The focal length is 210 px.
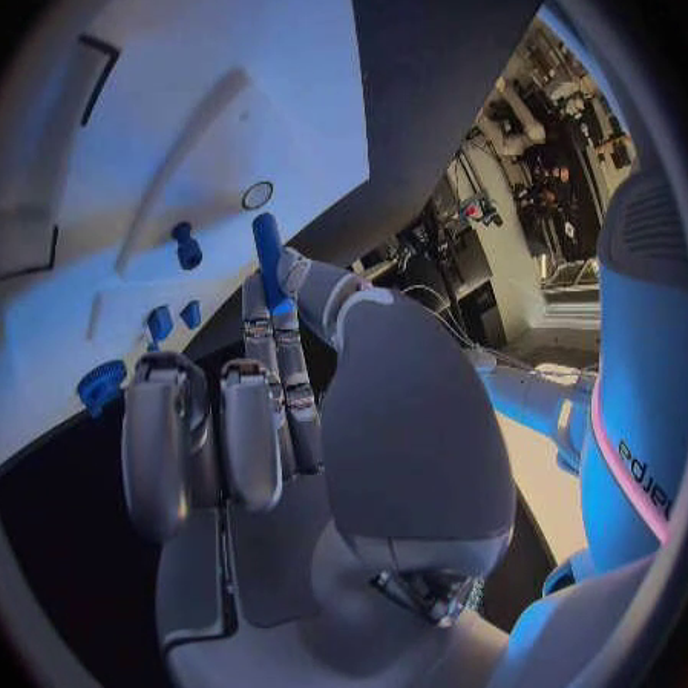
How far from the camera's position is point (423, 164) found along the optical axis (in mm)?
237

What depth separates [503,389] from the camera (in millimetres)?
372

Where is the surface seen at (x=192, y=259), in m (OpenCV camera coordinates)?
(-0.082, -0.037, 0.090)

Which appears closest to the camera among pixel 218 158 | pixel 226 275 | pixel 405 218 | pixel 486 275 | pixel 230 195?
pixel 218 158

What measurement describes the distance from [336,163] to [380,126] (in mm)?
44

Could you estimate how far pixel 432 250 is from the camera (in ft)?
1.949

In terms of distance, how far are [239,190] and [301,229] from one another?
118 millimetres

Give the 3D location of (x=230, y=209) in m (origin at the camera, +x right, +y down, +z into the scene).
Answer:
(-0.070, -0.069, 0.107)

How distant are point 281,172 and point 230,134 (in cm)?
5.1

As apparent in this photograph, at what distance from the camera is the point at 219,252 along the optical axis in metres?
0.139

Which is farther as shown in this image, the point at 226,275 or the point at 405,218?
the point at 405,218

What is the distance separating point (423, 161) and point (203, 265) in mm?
278

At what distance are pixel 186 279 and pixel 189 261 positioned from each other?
6.1 centimetres

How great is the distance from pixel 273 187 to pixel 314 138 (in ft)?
0.126

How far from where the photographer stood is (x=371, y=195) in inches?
9.73

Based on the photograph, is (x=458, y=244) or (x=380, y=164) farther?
(x=458, y=244)

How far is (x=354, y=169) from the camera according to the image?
0.166m

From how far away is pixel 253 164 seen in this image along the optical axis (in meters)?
0.091

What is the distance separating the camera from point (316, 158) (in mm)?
124

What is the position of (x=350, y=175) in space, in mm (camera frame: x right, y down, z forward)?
(7, -129, 173)

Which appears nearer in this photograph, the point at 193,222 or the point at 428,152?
the point at 193,222

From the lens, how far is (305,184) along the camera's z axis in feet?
0.469

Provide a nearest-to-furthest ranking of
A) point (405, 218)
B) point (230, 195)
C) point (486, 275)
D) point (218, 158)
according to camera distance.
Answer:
point (218, 158)
point (230, 195)
point (405, 218)
point (486, 275)
